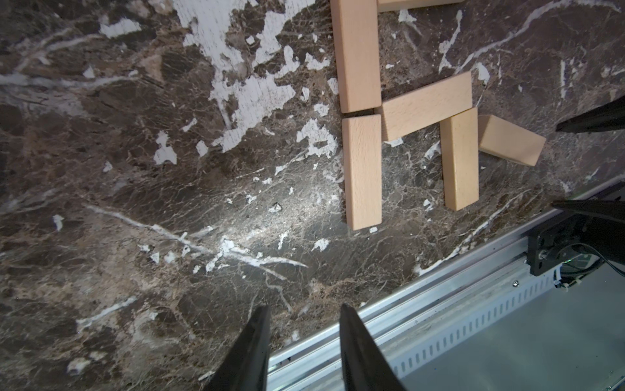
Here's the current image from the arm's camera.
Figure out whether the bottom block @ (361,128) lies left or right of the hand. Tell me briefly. Right, I think.
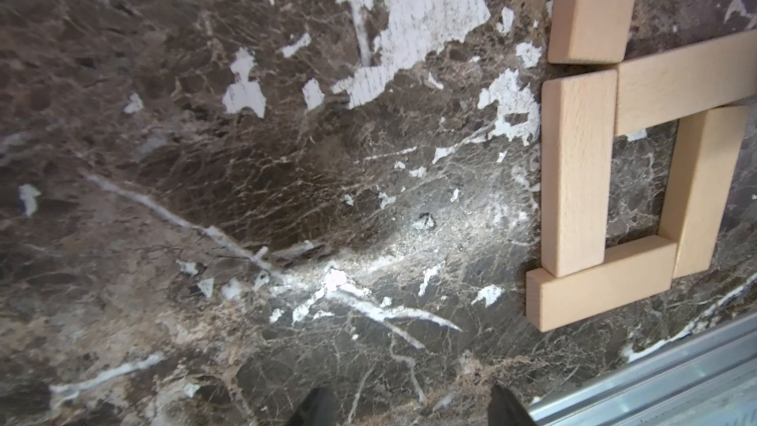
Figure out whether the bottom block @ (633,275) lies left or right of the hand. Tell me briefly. Right, I think.
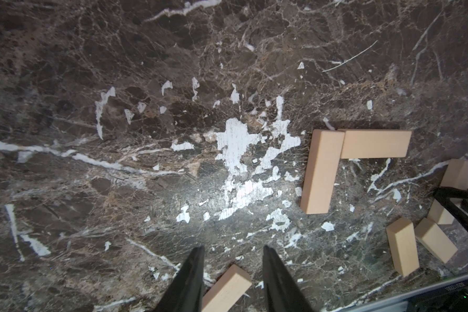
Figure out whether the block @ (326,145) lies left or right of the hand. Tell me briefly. Right, I think.
